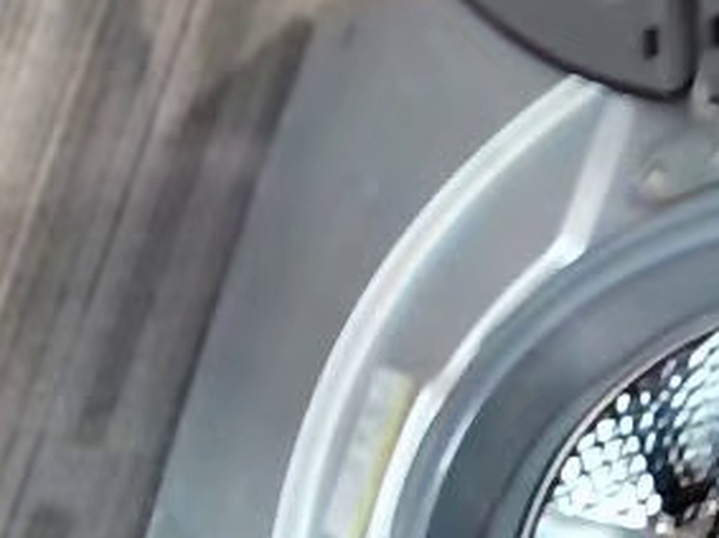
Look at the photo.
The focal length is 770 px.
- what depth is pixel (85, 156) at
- 54.8 centimetres
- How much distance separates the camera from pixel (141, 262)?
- 55.5 centimetres
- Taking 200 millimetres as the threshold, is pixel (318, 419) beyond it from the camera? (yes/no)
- yes
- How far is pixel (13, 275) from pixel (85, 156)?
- 9.7 centimetres
